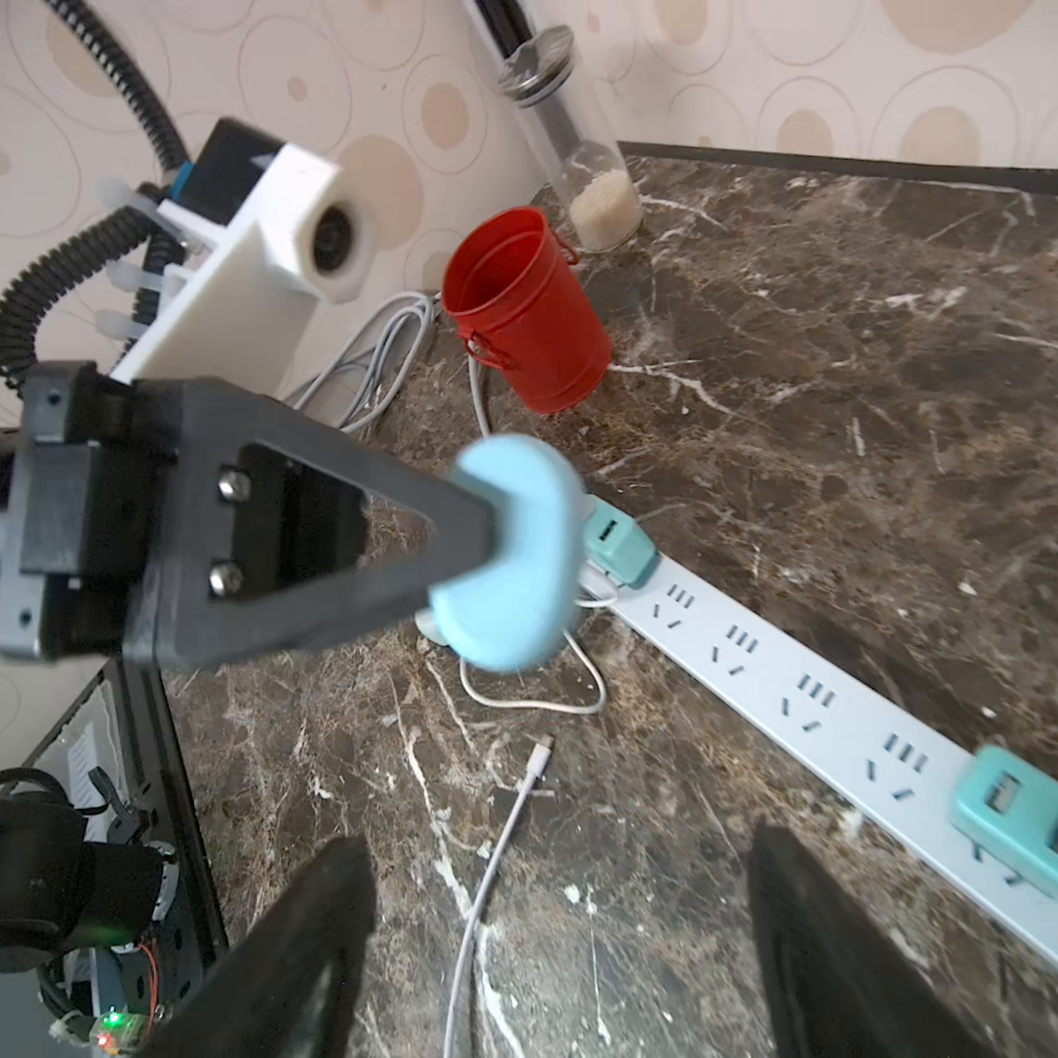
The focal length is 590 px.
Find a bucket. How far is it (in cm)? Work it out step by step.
Location: (528, 324)
Endpoints: (466, 347), (580, 285)
Apparent size = √((580 − 466)² + (347 − 285)²) = 130 px
Real size ≈ 9.6 cm
Depth = focal length × real size / apparent size = 590 × 9.6 / 130 = 43.6 cm
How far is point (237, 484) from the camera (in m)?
0.15
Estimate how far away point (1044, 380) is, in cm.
32.1
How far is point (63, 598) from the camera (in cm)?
13.1
